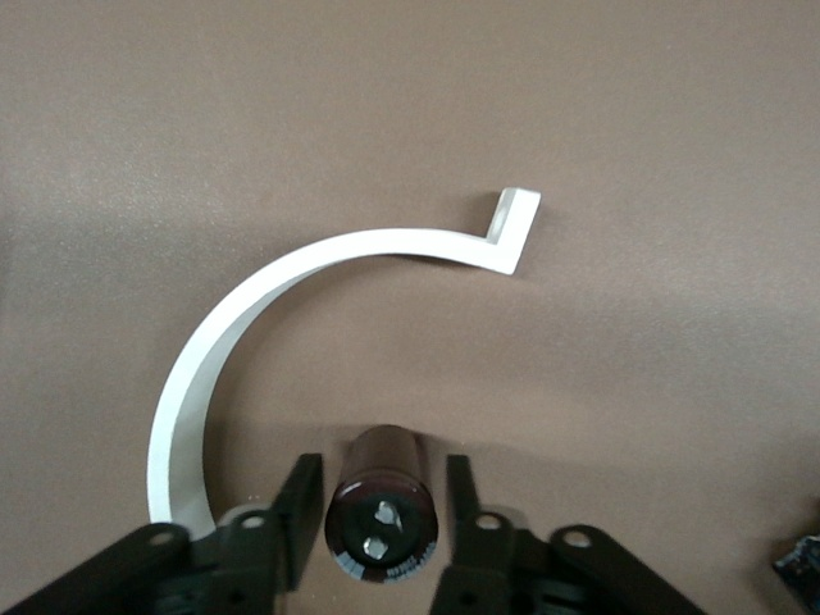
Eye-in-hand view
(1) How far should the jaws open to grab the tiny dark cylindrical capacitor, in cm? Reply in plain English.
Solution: The span of the tiny dark cylindrical capacitor from edge to edge is 2.6 centimetres.
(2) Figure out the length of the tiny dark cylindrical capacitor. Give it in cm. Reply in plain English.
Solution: The overall length of the tiny dark cylindrical capacitor works out to 4.8 centimetres.
